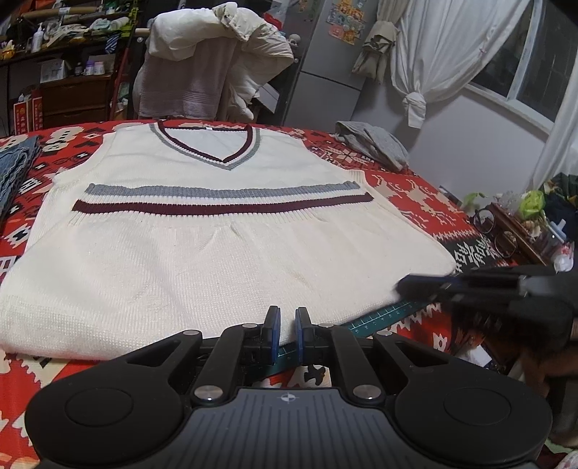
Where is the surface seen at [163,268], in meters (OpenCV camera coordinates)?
(-0.089, 0.012, 0.176)

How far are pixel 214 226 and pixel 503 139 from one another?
1.430 metres

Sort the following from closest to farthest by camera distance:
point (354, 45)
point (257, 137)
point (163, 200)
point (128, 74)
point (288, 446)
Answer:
1. point (288, 446)
2. point (163, 200)
3. point (257, 137)
4. point (128, 74)
5. point (354, 45)

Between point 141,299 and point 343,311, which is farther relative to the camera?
point 343,311

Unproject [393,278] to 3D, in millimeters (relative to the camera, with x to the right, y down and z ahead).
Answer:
(98, 25, 239)

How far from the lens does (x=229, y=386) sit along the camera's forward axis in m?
0.063

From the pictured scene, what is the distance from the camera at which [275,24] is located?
134.9 cm

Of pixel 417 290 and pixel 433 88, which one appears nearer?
pixel 417 290

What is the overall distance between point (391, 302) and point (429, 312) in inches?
2.02

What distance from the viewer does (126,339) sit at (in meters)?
0.129

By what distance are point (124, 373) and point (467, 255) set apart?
0.436 m

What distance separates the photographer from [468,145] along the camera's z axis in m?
1.108

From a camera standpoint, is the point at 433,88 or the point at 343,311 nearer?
the point at 343,311

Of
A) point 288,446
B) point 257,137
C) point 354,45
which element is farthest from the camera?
point 354,45

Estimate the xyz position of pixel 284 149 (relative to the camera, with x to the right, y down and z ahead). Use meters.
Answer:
(-0.007, -0.173, 0.430)

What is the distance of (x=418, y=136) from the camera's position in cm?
136.9

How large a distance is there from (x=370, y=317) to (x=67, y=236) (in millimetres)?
260

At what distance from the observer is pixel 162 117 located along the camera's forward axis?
0.810m

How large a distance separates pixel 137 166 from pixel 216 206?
0.129m

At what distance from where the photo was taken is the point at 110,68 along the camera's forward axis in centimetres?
102.3

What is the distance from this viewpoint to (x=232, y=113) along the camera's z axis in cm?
90.3

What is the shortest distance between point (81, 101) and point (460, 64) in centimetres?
210.9

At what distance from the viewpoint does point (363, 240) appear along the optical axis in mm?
272
